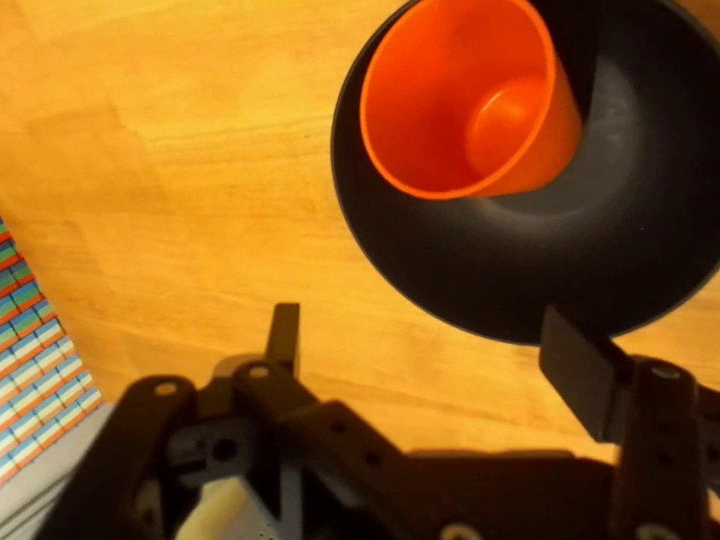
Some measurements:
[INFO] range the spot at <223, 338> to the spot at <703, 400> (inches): 18
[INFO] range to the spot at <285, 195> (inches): 15
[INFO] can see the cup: 1
